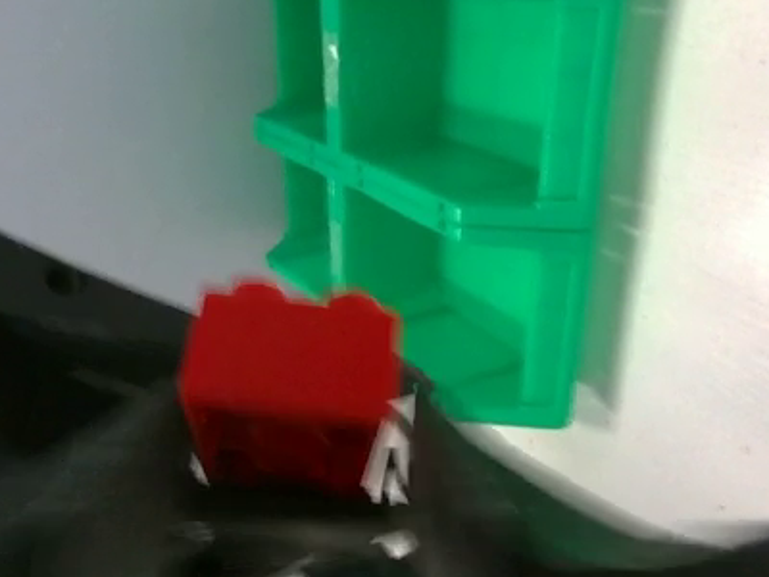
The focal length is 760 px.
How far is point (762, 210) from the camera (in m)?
0.32
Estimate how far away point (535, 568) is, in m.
0.06
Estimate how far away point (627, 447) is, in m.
0.43
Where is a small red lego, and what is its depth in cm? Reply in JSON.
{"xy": [289, 381], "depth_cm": 11.5}
